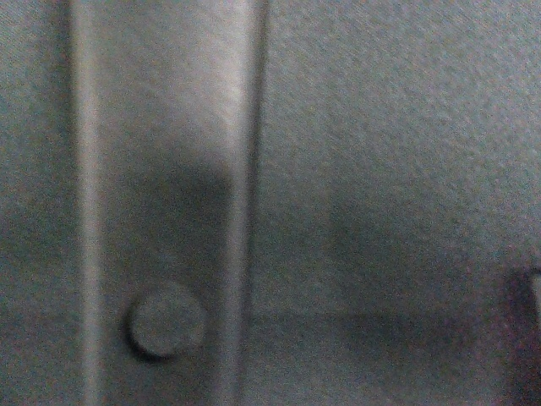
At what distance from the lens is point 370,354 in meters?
0.125

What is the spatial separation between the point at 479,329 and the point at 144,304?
0.087 m

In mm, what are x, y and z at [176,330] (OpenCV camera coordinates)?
(-13, 18, 72)

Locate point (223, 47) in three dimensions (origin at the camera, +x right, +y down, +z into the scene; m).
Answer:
(-0.007, -0.022, 0.073)

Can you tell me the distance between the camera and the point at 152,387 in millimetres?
71

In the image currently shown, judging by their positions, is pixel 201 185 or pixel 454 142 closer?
pixel 201 185

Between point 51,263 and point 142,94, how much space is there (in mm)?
72

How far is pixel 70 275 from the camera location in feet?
0.417

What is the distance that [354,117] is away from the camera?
12.6cm

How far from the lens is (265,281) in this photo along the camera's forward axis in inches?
4.96

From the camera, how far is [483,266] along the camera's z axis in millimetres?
125

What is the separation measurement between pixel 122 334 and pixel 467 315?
0.086 meters

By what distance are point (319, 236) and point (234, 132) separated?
59mm

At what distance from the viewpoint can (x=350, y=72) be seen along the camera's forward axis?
12.6 cm

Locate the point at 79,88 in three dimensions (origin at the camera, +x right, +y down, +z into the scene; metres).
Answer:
(-0.027, -0.016, 0.073)

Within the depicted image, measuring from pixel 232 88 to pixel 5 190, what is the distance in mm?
82

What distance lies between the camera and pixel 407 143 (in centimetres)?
12.5

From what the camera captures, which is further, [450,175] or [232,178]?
[450,175]

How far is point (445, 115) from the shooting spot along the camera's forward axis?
0.125 m

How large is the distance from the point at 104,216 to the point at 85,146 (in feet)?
0.034

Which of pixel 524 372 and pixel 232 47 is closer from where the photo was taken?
pixel 232 47
